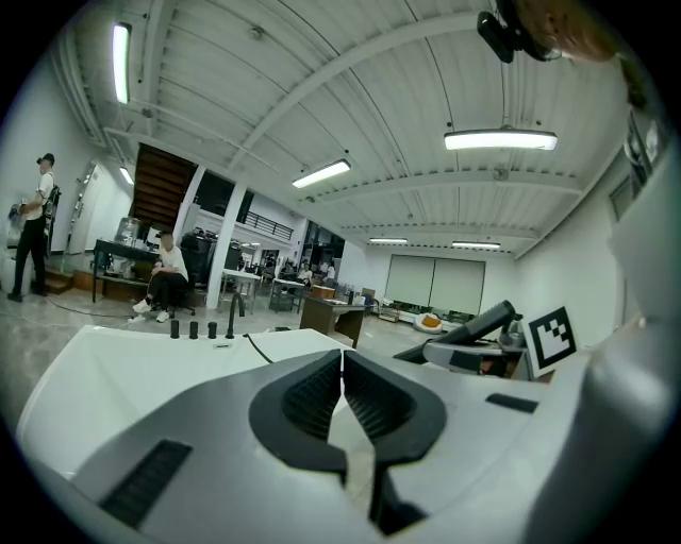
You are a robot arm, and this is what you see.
Prompt: What's the camera depth reading for the spot at pixel 297,182?
Response: 2.60 meters

Prompt: For the spot at pixel 321,214 and the spot at pixel 332,179, whose distance to the camera is larger?
Response: The spot at pixel 321,214

Prompt: Estimate the camera's range to the spot at pixel 353,189.
Response: 3.00 meters

Prompt: Does the camera see the spot at pixel 264,146 at a greater distance than the spot at pixel 233,191?
Response: No

Prompt: What distance separates the spot at pixel 371,160 from the camera?
Response: 2.20 meters

